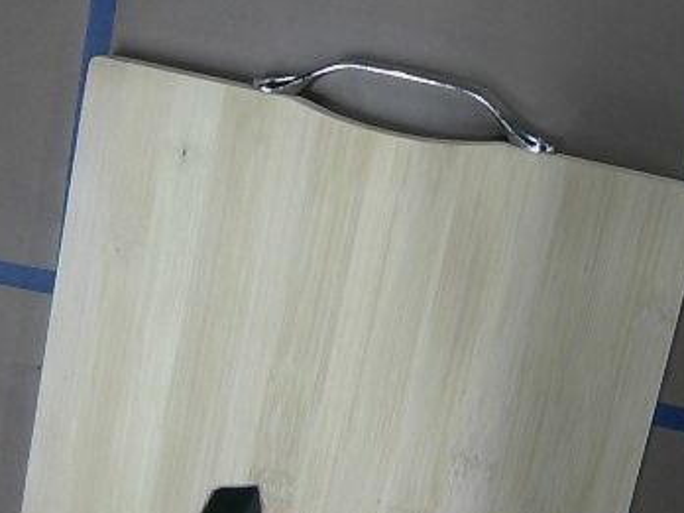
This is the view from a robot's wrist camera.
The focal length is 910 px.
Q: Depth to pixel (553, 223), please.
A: 13.4 inches from the camera.
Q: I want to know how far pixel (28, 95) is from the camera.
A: Estimated at 15.0 inches.
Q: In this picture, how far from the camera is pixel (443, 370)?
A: About 14.2 inches.
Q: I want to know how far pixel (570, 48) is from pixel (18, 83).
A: roughly 8.7 inches
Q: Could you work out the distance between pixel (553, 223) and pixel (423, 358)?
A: Around 2.9 inches, point to point.
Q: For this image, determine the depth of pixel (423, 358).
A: Looks like 14.2 inches.
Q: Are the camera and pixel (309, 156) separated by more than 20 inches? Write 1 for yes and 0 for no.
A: 0
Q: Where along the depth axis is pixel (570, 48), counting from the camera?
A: Around 13.1 inches.
